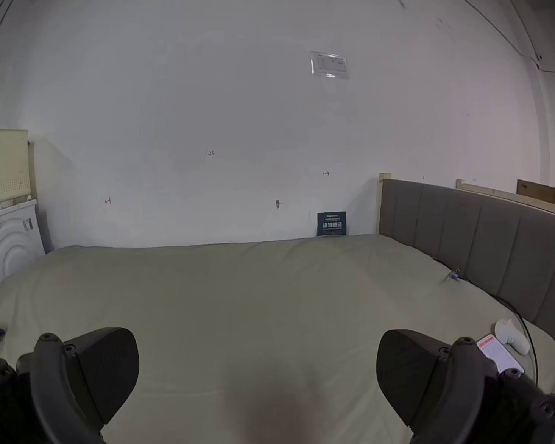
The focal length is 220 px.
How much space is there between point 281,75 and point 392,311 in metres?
1.15

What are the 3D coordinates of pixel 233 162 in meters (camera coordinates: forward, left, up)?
(1.042, 0.221, 0.302)

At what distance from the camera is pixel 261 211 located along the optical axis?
1.12 meters

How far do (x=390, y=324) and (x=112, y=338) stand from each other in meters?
0.55

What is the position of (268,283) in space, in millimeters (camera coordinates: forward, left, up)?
(673, 26, -197)

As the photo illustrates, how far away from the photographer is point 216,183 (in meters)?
1.05

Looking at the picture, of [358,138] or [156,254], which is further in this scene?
[358,138]

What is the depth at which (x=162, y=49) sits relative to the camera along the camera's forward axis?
814 mm

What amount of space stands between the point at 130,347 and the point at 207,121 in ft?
3.61

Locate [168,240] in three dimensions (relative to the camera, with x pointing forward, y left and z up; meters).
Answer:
(1.074, 0.593, -0.103)

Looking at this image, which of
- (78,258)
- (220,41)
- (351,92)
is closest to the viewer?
(78,258)

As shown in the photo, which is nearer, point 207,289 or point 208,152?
point 207,289

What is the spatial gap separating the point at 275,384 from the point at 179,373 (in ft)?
0.60

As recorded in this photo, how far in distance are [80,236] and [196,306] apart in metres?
1.12

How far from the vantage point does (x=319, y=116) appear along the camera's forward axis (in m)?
1.05

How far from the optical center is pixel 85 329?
35.9cm

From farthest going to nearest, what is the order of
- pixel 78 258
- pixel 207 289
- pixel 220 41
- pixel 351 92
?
pixel 351 92
pixel 220 41
pixel 78 258
pixel 207 289

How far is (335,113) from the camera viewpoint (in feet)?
3.48

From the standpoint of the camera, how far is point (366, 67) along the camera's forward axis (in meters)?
1.02

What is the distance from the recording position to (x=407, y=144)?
1.17m

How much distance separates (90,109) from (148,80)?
410mm

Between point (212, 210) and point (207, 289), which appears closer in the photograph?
point (207, 289)

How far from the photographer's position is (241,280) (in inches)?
27.23
